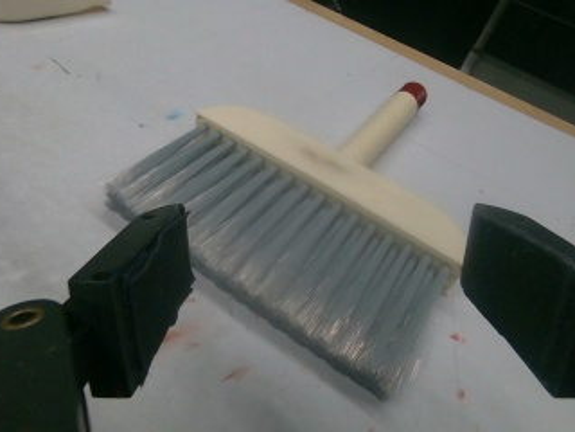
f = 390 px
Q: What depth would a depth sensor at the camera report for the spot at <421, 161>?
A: approximately 271mm
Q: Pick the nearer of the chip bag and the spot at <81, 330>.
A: no chip bag visible
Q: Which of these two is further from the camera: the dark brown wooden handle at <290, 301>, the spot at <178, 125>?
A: dark brown wooden handle not visible
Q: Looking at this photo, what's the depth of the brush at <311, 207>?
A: approximately 187mm
